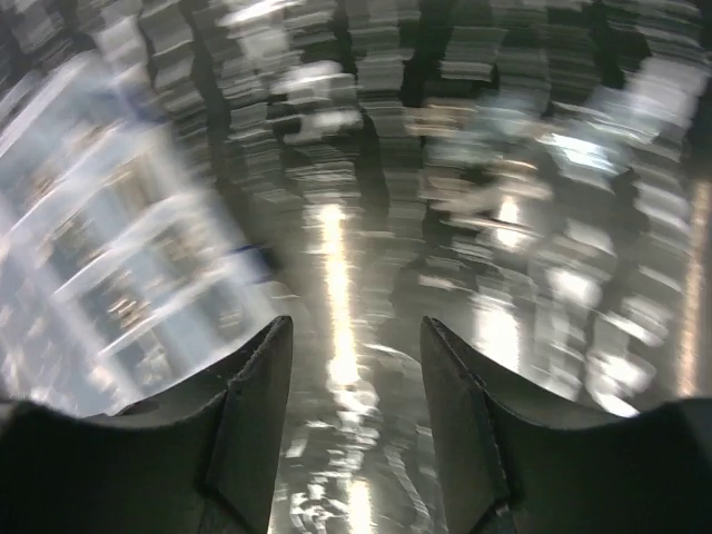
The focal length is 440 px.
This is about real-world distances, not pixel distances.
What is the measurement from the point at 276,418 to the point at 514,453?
79mm

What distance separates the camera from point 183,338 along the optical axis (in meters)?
0.330

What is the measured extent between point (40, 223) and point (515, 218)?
349 millimetres

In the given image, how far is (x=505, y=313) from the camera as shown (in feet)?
0.880

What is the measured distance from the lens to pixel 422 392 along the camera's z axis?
0.295 m

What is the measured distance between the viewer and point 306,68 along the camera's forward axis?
26.1cm

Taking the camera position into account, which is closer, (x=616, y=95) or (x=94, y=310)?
(x=616, y=95)

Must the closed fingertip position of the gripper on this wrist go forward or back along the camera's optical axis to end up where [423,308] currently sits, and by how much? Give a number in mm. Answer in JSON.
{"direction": "forward", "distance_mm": 131}

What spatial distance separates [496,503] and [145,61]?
0.322 metres

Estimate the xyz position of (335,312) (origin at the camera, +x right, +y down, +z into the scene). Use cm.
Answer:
(-1.7, 2.7, 29.6)

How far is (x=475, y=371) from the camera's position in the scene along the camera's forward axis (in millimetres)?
96

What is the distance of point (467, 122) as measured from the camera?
0.245 meters

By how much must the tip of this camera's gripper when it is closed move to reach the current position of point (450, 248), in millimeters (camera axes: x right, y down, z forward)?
(57, -33, 118)

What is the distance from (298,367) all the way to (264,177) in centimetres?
13.5

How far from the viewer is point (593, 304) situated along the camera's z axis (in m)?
0.255

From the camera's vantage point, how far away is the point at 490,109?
0.241m

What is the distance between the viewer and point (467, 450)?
8.8cm

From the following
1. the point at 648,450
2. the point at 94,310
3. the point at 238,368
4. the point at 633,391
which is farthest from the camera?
the point at 94,310

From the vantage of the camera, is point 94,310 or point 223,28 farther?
point 94,310

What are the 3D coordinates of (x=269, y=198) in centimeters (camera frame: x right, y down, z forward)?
(-6.0, -4.8, 28.7)

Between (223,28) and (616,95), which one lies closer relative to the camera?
(616,95)

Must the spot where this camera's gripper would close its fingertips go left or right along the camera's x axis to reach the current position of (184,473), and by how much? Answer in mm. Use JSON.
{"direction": "left", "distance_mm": 23}

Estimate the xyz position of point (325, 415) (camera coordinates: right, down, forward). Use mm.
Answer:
(-26, 105, 318)

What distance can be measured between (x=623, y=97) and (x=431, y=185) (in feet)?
0.358

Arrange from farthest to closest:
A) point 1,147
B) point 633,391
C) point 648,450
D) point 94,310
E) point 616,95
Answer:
point 94,310
point 1,147
point 633,391
point 616,95
point 648,450

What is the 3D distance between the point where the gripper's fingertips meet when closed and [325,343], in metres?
0.159

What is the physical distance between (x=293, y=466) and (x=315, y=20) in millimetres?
311
